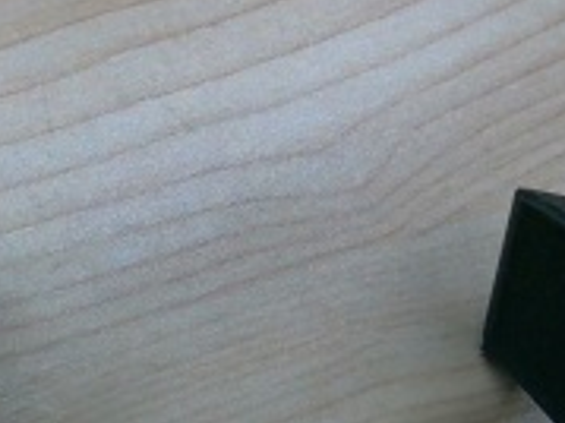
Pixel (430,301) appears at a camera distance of 10.6 cm.
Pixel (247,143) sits 11.2 cm from the camera.
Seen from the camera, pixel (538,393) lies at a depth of 8.5 cm.
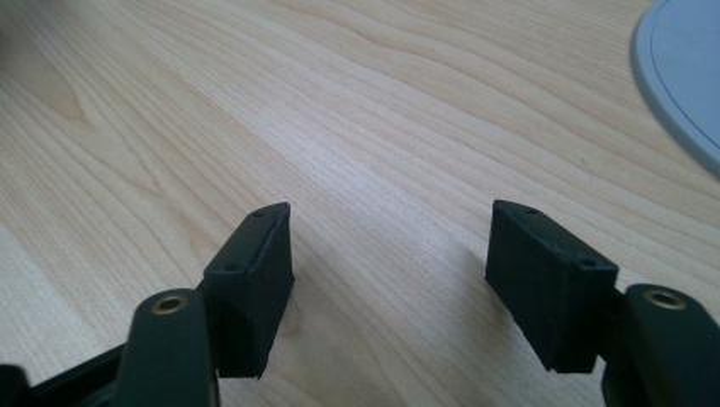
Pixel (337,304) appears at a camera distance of 10.4 cm.
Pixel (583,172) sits 12.8 cm from the camera.
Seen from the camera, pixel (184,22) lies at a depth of 17.2 cm.
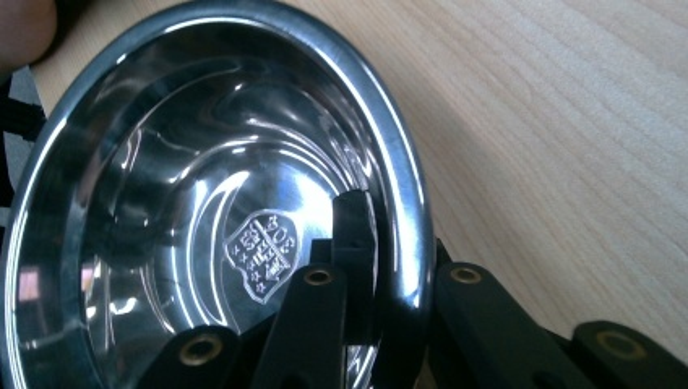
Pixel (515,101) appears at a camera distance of 10.2 cm.
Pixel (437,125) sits 11.0 cm from the camera.
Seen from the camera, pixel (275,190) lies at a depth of 11.8 cm.
